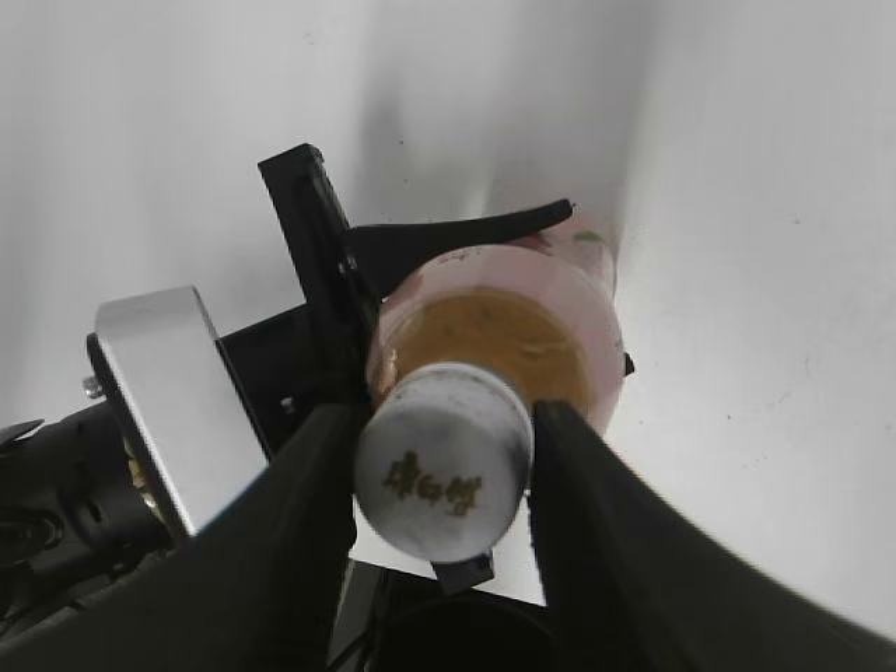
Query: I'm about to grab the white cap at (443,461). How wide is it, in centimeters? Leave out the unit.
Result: 2.7
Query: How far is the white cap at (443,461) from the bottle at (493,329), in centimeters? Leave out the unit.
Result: 4.6
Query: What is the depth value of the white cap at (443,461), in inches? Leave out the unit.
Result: 4.2
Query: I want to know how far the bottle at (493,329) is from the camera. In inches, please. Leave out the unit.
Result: 5.7
